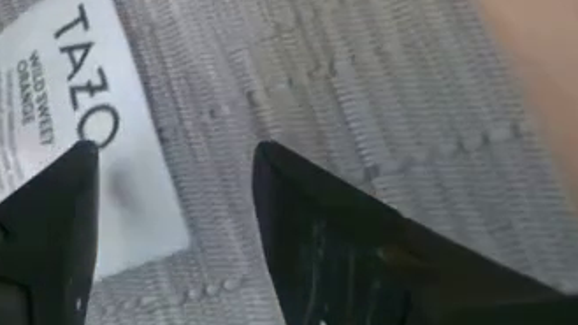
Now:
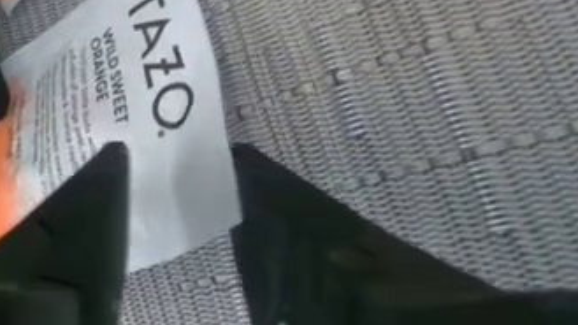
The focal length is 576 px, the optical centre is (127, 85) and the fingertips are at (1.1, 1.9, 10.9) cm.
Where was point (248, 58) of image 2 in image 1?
[169, 81]
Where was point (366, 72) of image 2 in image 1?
[279, 94]
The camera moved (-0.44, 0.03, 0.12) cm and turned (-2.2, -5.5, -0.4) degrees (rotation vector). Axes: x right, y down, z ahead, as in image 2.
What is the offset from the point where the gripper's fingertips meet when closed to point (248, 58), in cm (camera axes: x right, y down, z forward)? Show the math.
Match in image 1: (169, 81)
Lens distortion: small
With the camera's turn undone = (169, 81) rotated by (2.2, 5.5, 0.4) degrees = (225, 59)
Parallax in x = 225 - 248 = -23 px
Pixels from centre = 225 - 127 = 98 px
Depth = (focal length * move right - pixels from centre * move ahead) / parallax = (576 * (-0.44) - 98 * 0.12) / (-23) = (-253.44 - 11.76) / (-23) = -265.2 / (-23) = 11.5 cm
Right of the camera = (x - centre x) * depth / focal length = (248 - 127) * 11.5 / 576 = 2.4 cm
Down from the camera = (y - centre y) * depth / focal length = (58 - 85) * 11.5 / 576 = -0.5 cm
From the fingertips = (right, down, depth) - fingertips = (2.4, -0.5, 11.5) - (1.1, 1.9, 10.9) = (1.3, -2.4, 0.6) cm
Between the fingers? no
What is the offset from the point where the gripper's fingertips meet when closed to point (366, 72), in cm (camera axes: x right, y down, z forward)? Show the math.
Match in image 1: (279, 94)
Lens distortion: small
With the camera's turn undone = (279, 94) rotated by (2.2, 5.5, 0.4) degrees = (340, 73)
Parallax in x = 340 - 366 = -26 px
Pixels from centre = 340 - 127 = 213 px
Depth = (focal length * move right - pixels from centre * move ahead) / parallax = (576 * (-0.44) - 213 * 0.12) / (-26) = (-253.44 - 25.56) / (-26) = -279 / (-26) = 10.7 cm
Right of the camera = (x - centre x) * depth / focal length = (366 - 127) * 10.7 / 576 = 4.4 cm
Down from the camera = (y - centre y) * depth / focal length = (72 - 85) * 10.7 / 576 = -0.2 cm
From the fingertips = (right, down, depth) - fingertips = (4.4, -0.2, 10.7) - (1.1, 1.9, 10.9) = (3.3, -2.1, -0.2) cm
Between the fingers? no
